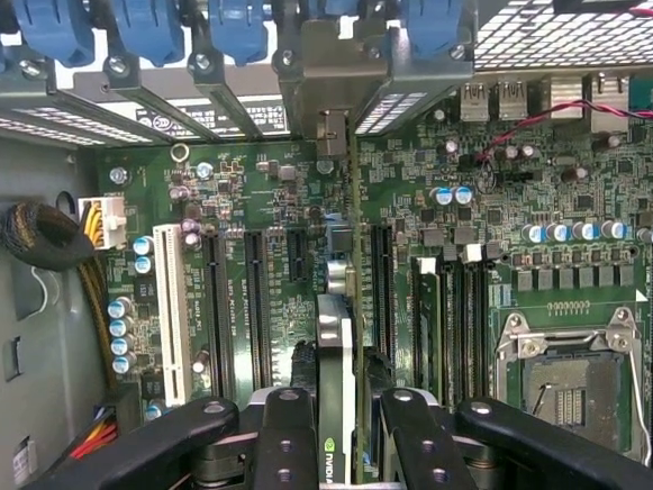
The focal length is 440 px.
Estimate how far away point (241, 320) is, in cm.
22.0
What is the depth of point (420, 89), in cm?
11.8
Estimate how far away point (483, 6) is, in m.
0.114
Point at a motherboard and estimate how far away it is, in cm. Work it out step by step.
Pixel: (502, 268)
Endpoints: (116, 249), (651, 290)
Apparent size = sqrt((651 - 116)^2 + (290 - 249)^2) = 537 px
True size ≈ 27.0 cm
Depth = focal length * true size / apparent size = 440 * 27.0 / 537 = 22.1 cm
